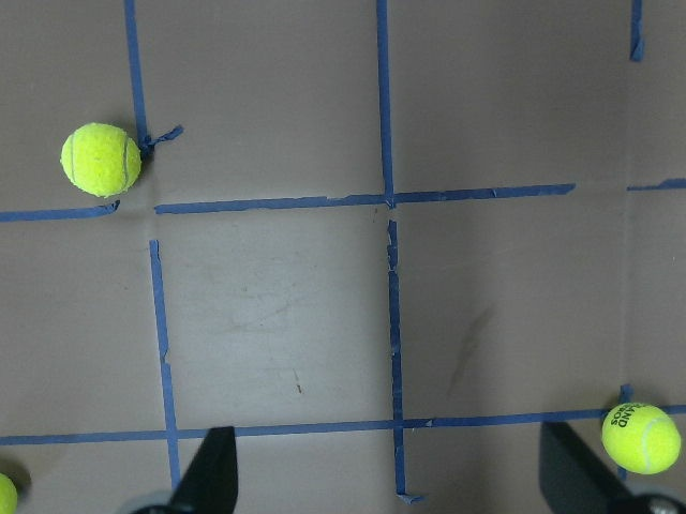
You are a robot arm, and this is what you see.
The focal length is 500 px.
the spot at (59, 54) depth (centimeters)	47.7
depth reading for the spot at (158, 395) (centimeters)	52.4
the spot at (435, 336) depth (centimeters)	51.7
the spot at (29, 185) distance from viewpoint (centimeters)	49.4
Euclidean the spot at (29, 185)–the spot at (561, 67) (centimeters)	53.8
